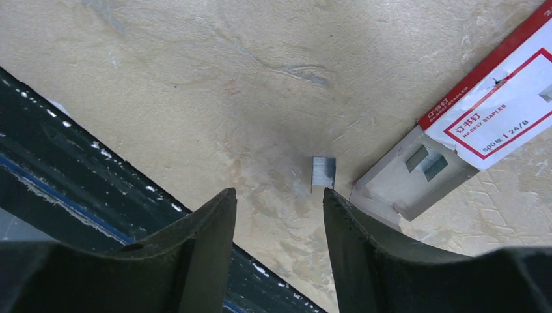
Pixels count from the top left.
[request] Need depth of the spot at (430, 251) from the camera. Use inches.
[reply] 2.8 inches
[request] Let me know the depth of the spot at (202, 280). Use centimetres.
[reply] 8.6 centimetres
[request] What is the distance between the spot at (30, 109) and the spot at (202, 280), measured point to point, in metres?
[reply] 0.149 metres
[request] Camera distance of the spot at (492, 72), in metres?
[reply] 0.107 metres
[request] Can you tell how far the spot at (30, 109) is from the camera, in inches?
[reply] 6.1 inches
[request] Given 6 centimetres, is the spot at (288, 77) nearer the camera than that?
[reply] no
